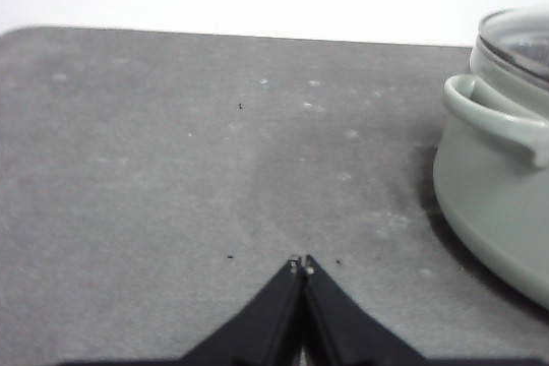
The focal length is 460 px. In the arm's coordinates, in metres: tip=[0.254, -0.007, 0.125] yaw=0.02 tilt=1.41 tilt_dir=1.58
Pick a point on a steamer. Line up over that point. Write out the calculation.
Steamer: pixel (538, 228)
Where the gripper would land: below the picture
Offset right in the picture ≈ 0.134 m
Offset up in the picture ≈ 0.104 m
Picture right, in the arm's axes = (cos(yaw), sin(yaw)) = (cos(0.02), sin(0.02)) = (1.000, 0.020)
Picture up, in the arm's axes = (-sin(yaw), cos(yaw)) = (-0.020, 1.000)
Move = offset right · picture right + offset up · picture up = 0.134 · (1.000, 0.020) + 0.104 · (-0.020, 1.000) = (0.132, 0.107) m
Goal = tip + move = (0.254, -0.007) + (0.132, 0.107) = (0.386, 0.100) m
Distance to move = √(0.132² + 0.107²) = 0.170 m
Already lined up (within 0.02 m)? 0.170 ≥ 0.02, so no
